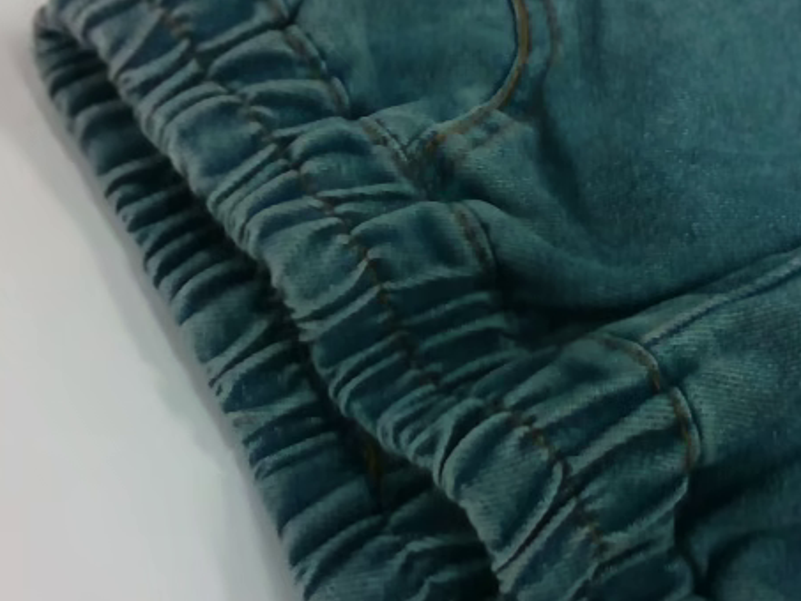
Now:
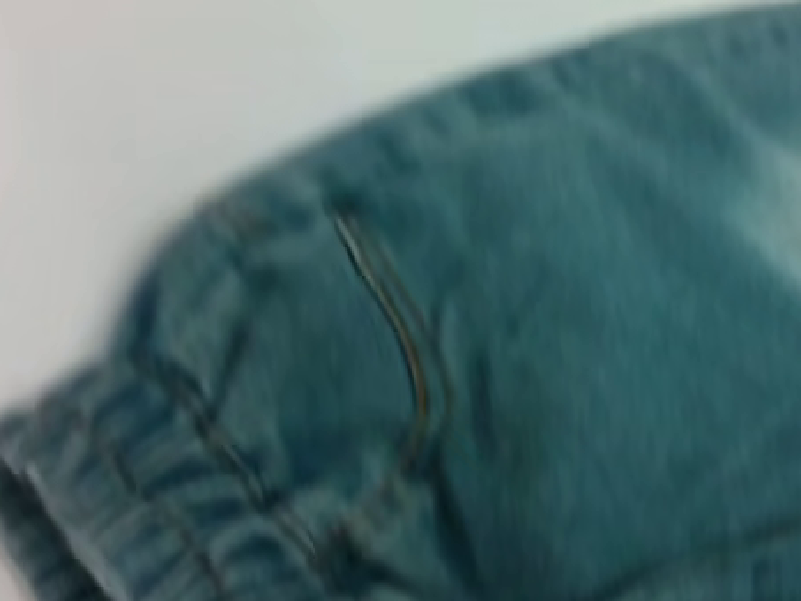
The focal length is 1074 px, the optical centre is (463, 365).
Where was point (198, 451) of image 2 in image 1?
[278, 43]
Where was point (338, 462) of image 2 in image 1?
[431, 83]
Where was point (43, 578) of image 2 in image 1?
[112, 164]
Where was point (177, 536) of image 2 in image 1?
[253, 119]
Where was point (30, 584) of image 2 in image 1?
[99, 169]
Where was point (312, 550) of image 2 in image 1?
[401, 156]
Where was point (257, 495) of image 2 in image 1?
[342, 99]
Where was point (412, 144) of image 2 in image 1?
out of view
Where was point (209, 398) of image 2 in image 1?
out of view
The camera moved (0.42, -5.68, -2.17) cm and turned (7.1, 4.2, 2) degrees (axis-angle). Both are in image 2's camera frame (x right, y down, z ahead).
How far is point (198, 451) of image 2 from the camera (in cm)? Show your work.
Match in image 1: (278, 43)
Lens distortion: small
Without the rotation = (278, 43) rotated by (-7.1, -4.2, -2) degrees = (193, 188)
Parallax in y = 188 − 451 = -263 px
Pixels from centre = 188 − 365 = -177 px
Depth = (focal length × move down − pixels from centre × move ahead) ÷ parallax = (1074 × (-5.68) − (-177) × (-2.17)) ÷ (-263) = (-6100.32 − 384.09) ÷ (-263) = -6484.41 ÷ (-263) = 24.7 cm
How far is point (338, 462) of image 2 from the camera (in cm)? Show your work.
Match in image 1: (431, 83)
Lens distortion: small
Without the rotation = (431, 83) rotated by (-7.1, -4.2, -2) degrees = (346, 223)
Parallax in y = 223 − 462 = -239 px
Pixels from centre = 223 − 365 = -142 px
Depth = (focal length × move down − pixels from centre × move ahead) ÷ parallax = (1074 × (-5.68) − (-142) × (-2.17)) ÷ (-239) = (-6100.32 − 308.14) ÷ (-239) = -6408.46 ÷ (-239) = 26.8 cm
